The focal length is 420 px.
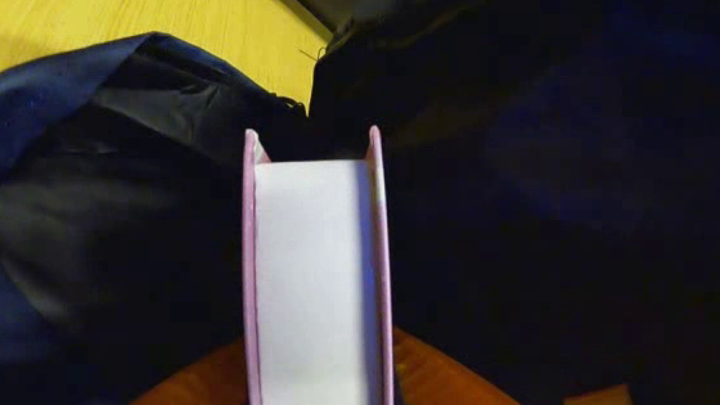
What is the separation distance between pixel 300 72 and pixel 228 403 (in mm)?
355

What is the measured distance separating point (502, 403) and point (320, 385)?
0.046 meters

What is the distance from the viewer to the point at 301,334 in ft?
0.295

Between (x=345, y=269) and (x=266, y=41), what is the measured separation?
31.4cm

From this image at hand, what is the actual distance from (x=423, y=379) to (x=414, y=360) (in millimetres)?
11

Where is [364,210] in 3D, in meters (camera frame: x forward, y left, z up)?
(0.094, -0.001, -0.002)

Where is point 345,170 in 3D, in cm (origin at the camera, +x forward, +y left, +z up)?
(9.5, 0.3, 0.8)

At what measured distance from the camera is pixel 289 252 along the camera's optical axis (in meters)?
0.092

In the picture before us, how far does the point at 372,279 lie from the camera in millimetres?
92

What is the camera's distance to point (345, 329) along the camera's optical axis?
90mm

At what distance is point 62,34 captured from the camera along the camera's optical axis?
162 mm

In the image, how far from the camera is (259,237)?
9.1 cm

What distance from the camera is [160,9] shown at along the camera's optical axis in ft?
0.744

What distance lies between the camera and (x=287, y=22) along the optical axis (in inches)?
14.47

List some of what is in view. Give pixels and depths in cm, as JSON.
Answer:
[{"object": "pink-covered book", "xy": [318, 328], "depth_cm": 9.0}]

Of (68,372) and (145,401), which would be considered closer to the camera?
(145,401)
